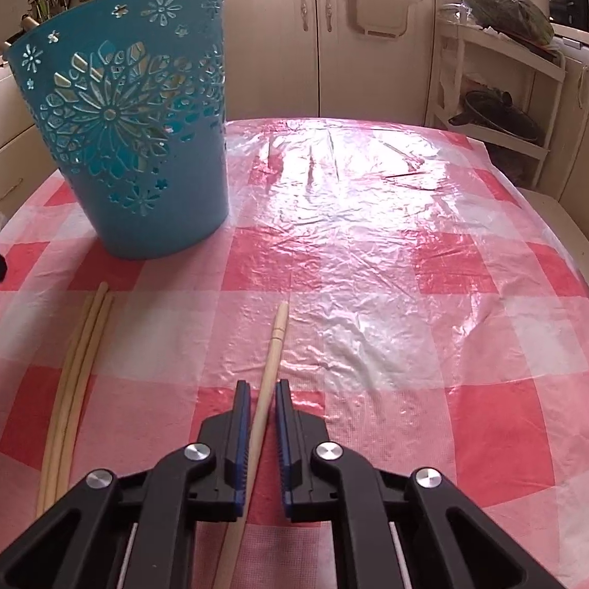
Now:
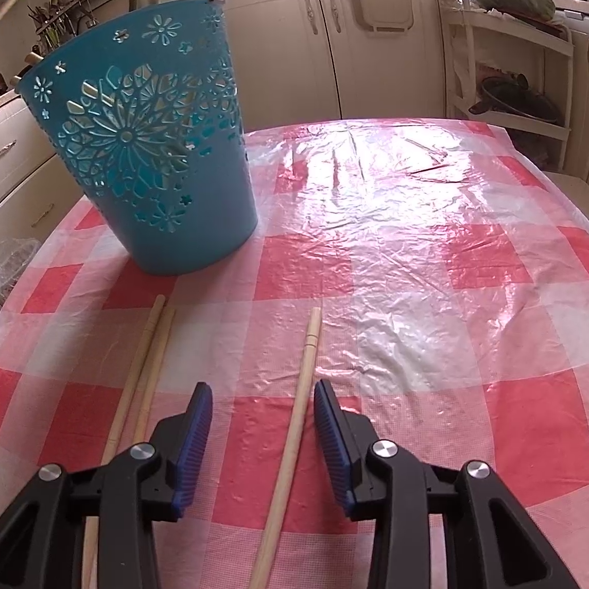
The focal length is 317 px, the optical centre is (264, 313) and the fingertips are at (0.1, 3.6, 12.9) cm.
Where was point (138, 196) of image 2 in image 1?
[114, 176]
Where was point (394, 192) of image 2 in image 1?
[367, 194]
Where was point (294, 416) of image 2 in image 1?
[259, 409]
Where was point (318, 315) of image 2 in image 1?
[285, 310]
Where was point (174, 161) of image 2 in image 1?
[153, 144]
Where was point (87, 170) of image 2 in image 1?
[65, 146]
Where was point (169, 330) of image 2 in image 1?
[135, 315]
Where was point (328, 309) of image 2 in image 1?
[295, 304]
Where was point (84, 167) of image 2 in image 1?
[62, 142]
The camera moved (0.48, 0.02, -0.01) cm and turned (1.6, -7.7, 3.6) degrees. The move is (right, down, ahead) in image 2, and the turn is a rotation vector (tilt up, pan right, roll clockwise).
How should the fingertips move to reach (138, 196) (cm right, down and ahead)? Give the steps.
Match in image 1: (114, 176)
Lens distortion: too large to triangulate
Depth by eye ≈ 15.4 cm
Right of the camera ≈ -6.9 cm
Down from the camera ≈ -6.4 cm
Offset = (right, down, depth) - fingertips = (-6.9, -6.4, 15.4) - (0.1, 3.6, 12.9) = (-7.0, -10.0, 2.5) cm
If I closed now, would that point be between the fingertips? no
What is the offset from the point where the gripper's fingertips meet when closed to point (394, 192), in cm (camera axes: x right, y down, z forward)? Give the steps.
Match in image 1: (367, 194)
Lens distortion: too large to triangulate
Depth by eye ≈ 21.3 cm
Right of the camera ≈ 9.8 cm
Down from the camera ≈ -9.1 cm
Offset = (right, down, depth) - fingertips = (9.8, -9.1, 21.3) - (0.1, 3.6, 12.9) = (9.7, -12.7, 8.4) cm
If I closed now, would that point be between the fingertips? no
